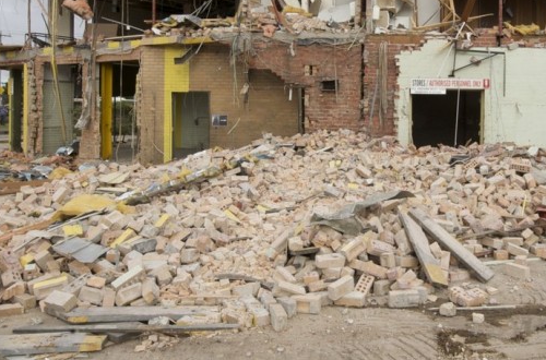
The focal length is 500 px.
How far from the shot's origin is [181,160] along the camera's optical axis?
41.2 feet

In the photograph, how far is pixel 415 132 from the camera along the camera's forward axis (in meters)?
14.8

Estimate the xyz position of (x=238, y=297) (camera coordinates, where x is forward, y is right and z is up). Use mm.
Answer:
(5290, -264, -1106)

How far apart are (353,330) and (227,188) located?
464 cm

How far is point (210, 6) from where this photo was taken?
20.4 meters

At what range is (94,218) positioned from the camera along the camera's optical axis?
7445mm

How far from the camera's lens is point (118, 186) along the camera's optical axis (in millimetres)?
10207

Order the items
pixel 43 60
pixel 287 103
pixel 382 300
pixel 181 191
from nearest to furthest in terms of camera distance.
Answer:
pixel 382 300
pixel 181 191
pixel 287 103
pixel 43 60

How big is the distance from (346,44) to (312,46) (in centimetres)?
89

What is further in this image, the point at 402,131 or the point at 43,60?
the point at 43,60

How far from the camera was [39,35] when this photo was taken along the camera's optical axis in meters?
19.4

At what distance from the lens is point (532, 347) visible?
4.04m

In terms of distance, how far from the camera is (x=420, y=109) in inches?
599

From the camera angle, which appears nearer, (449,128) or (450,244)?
(450,244)

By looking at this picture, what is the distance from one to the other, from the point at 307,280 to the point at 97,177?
6.91 m

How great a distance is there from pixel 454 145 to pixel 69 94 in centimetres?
1368

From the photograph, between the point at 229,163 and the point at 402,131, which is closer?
the point at 229,163

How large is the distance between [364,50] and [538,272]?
827cm

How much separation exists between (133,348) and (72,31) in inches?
698

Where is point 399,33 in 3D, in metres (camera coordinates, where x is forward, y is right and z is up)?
(12.25, 3.24, 3.78)

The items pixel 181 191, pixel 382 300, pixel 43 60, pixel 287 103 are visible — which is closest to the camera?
pixel 382 300

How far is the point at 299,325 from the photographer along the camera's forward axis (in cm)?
480

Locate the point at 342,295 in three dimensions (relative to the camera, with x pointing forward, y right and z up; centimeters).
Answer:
(511, 73, -111)
